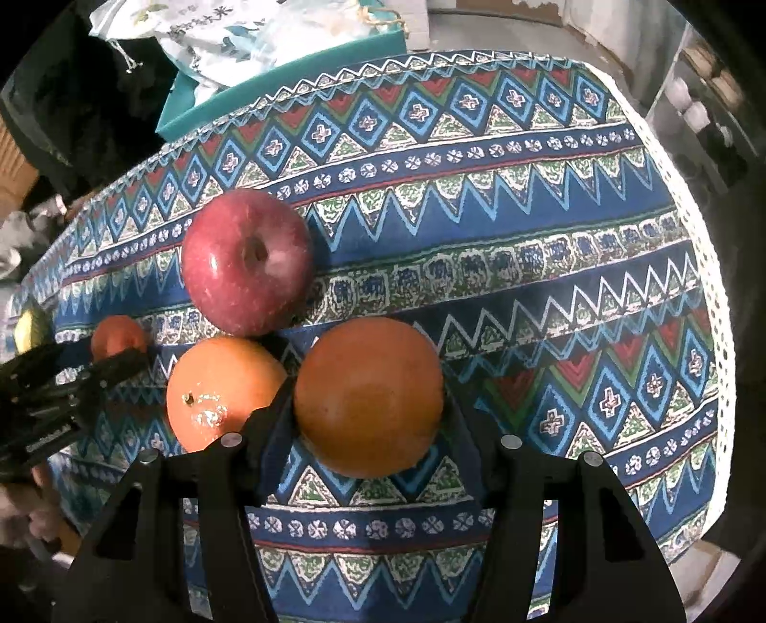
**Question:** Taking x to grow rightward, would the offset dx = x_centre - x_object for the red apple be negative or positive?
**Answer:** Positive.

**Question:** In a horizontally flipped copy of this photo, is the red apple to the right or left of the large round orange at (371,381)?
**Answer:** Right.

